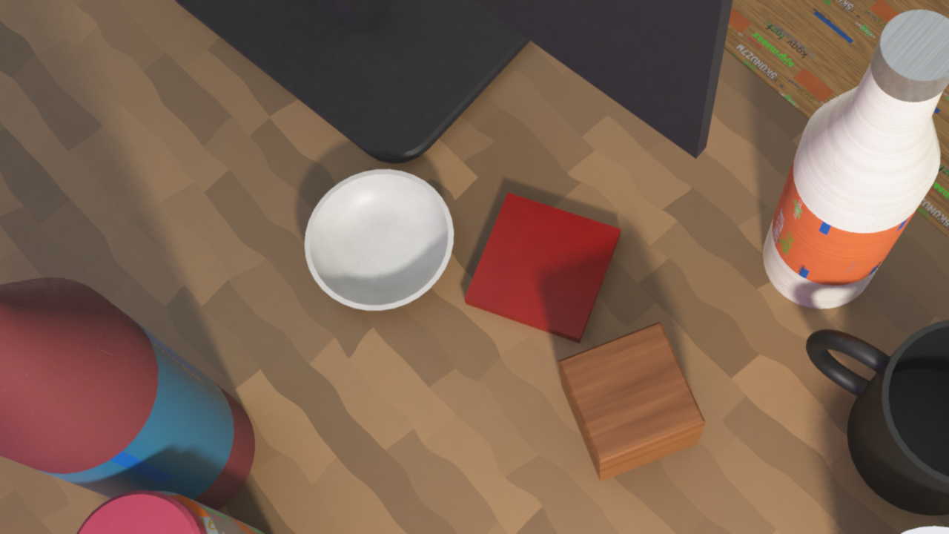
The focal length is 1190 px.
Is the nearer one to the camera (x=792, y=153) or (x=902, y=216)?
(x=902, y=216)

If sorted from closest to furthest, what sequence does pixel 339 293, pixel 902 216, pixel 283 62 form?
pixel 902 216 < pixel 339 293 < pixel 283 62

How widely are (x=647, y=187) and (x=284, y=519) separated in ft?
0.90

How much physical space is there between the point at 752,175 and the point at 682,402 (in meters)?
0.16

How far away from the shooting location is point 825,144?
1.672ft

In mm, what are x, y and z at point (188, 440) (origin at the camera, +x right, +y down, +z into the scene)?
(-134, 82, 556)

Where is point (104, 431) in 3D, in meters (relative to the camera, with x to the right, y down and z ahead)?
(-0.150, 0.066, 0.480)

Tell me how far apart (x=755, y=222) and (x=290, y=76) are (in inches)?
11.37

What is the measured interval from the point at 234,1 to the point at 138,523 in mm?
361

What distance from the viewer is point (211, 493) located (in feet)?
2.02

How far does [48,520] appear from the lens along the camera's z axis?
65.2cm

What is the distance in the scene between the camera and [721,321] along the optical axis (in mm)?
649

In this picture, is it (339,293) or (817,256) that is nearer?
(817,256)

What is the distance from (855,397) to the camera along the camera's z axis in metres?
0.63

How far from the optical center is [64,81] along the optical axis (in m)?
0.74

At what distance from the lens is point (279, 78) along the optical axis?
0.72 meters

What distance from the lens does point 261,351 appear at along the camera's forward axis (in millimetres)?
672
